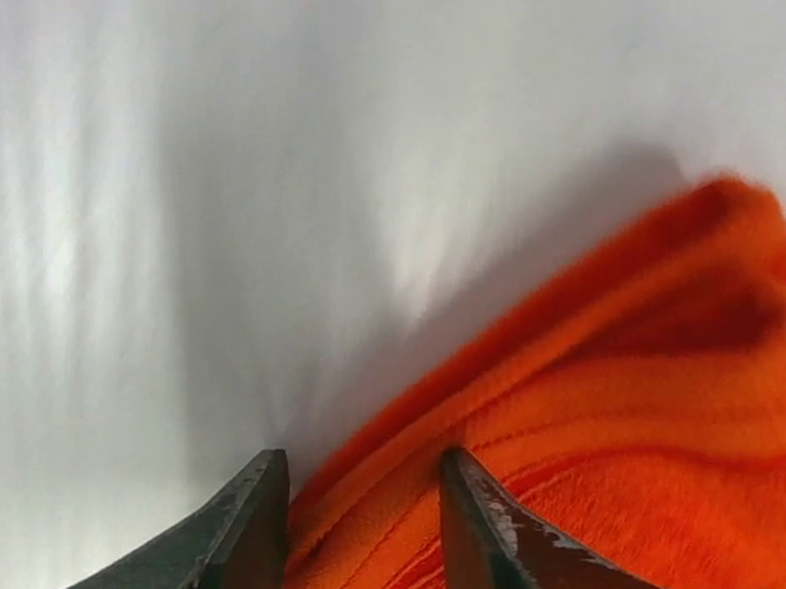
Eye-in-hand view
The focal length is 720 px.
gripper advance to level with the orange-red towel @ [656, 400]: 10 mm
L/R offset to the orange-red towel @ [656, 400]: 62 mm to the right
